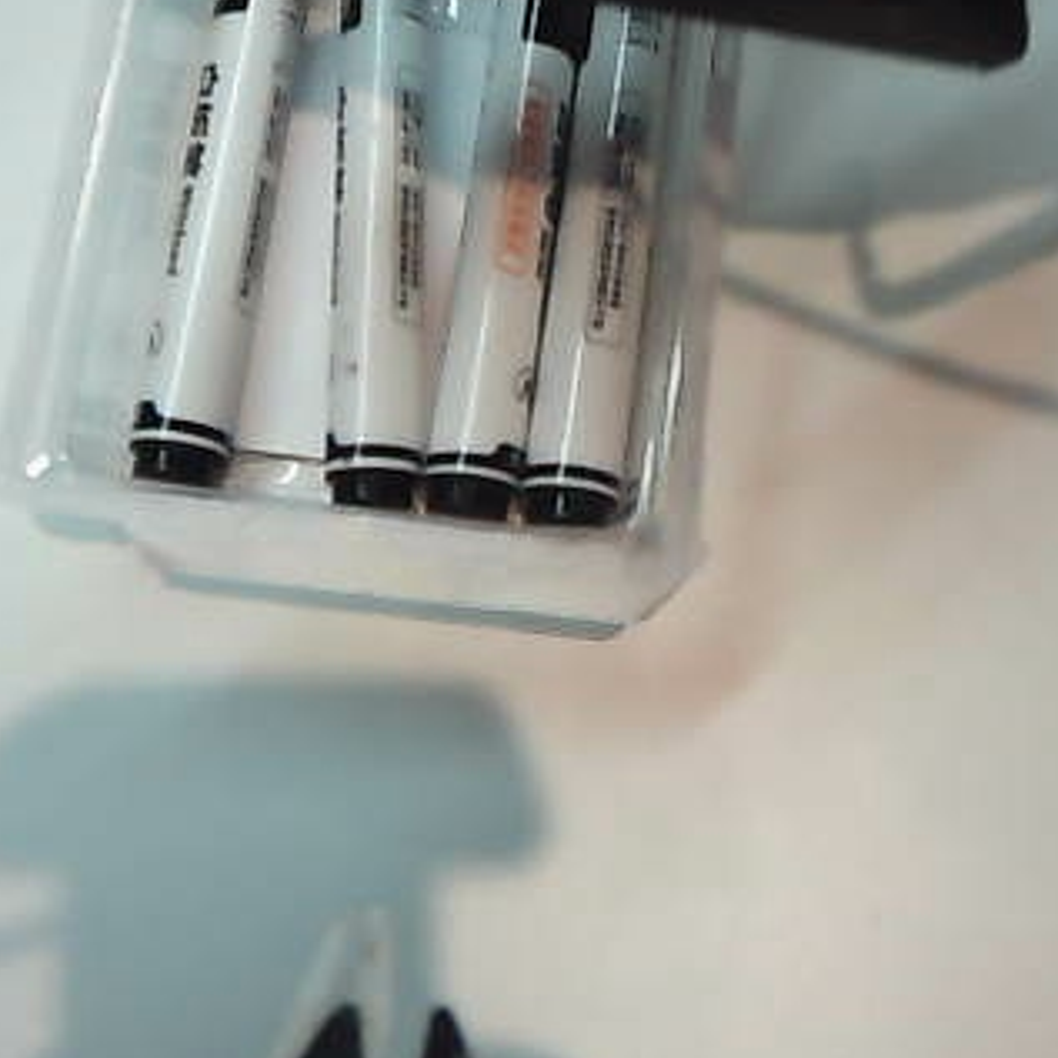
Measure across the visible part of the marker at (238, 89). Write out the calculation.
True span ≈ 1.6 cm
Endpoints: (194, 82), (289, 98)
Span in the image = sqrt((289 - 194)^2 + (98 - 82)^2) = 96 px
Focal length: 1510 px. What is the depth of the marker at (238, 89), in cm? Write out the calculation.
Distance from the camera = focal length * true span / span in the image = 1510 * 1.6 / 96 = 25.2 cm
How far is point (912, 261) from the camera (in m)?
0.255
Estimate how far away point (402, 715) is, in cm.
23.7
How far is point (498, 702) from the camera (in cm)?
23.7
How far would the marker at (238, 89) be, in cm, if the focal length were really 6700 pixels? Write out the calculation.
Distance from the camera = focal length * true span / span in the image = 6700 * 1.6 / 96 = 111.7 cm
